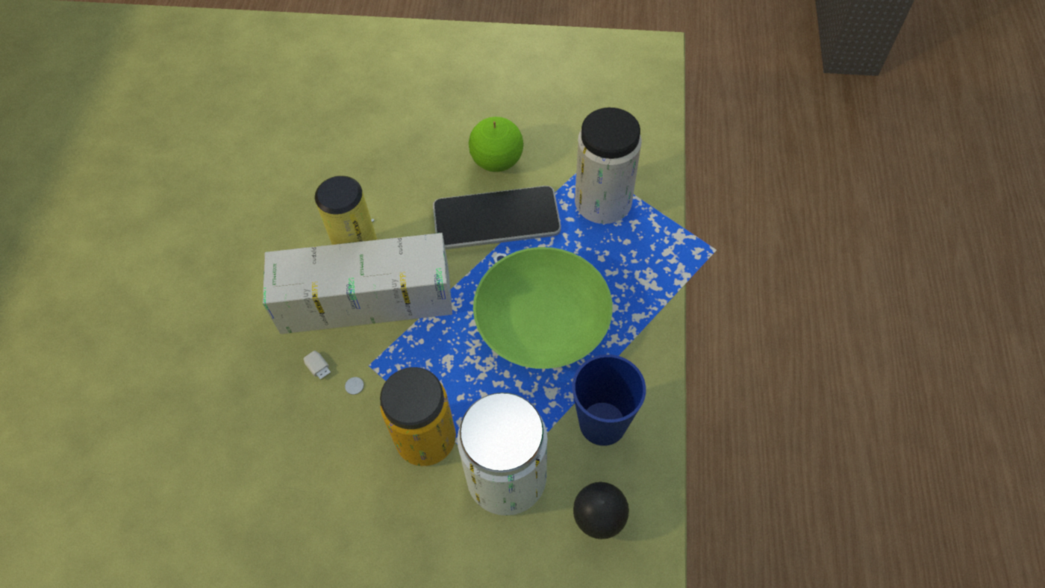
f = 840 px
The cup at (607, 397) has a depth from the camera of 0.932 m.
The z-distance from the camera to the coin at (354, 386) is 0.961 m.
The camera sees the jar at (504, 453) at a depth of 0.774 m.
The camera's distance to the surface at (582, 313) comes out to 0.997 m.
